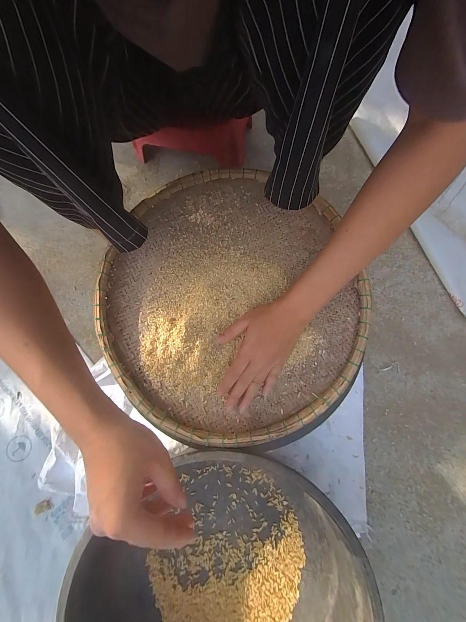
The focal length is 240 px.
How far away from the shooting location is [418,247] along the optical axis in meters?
0.51

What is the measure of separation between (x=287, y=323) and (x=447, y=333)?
399mm

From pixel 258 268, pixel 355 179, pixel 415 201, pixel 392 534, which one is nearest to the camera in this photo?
pixel 415 201

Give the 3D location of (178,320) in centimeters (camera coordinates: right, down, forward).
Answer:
(-8.1, 1.4, 35.6)

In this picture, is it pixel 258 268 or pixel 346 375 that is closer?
pixel 346 375

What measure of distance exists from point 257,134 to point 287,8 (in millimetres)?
454

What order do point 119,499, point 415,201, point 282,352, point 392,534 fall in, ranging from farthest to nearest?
point 392,534
point 282,352
point 415,201
point 119,499

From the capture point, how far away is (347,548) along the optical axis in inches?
11.95

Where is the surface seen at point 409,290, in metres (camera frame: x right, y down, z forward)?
(0.365, -0.042, 0.494)

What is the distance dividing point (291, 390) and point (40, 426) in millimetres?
463

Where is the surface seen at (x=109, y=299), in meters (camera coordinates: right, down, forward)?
(-0.184, -0.017, 0.354)

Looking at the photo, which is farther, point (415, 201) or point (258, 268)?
point (258, 268)

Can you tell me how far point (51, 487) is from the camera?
39.0 centimetres

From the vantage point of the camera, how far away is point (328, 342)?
1.158ft

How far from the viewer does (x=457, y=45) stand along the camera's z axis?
0.470 feet

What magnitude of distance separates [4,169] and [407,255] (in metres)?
0.64

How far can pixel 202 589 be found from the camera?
0.39m

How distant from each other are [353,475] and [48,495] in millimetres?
532

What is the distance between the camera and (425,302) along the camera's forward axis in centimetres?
48.4

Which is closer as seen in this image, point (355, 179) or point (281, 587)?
point (281, 587)

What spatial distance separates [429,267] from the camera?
19.76 inches

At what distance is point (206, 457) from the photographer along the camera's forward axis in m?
0.30

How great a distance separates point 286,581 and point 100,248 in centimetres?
69.3
